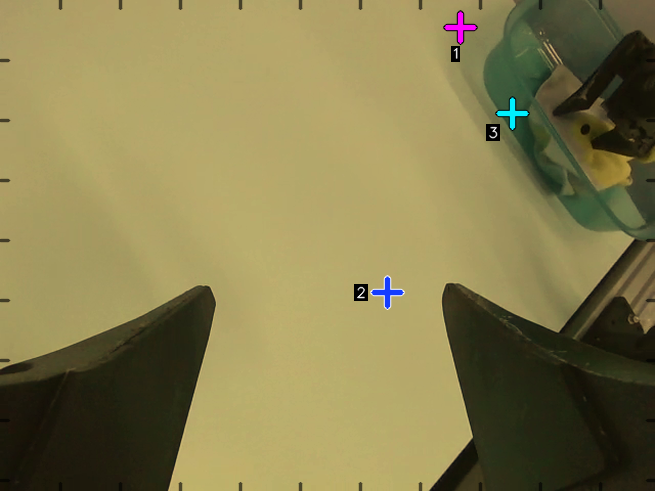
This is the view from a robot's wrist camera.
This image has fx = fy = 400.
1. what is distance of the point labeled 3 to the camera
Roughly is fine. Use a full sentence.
The point labeled 3 lies at roughly 54 centimeters from the camera.
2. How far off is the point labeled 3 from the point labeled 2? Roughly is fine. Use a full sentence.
Going straight from the point labeled 2 to the point labeled 3 covers 32 centimeters.
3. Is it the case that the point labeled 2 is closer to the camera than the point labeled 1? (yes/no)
Yes.
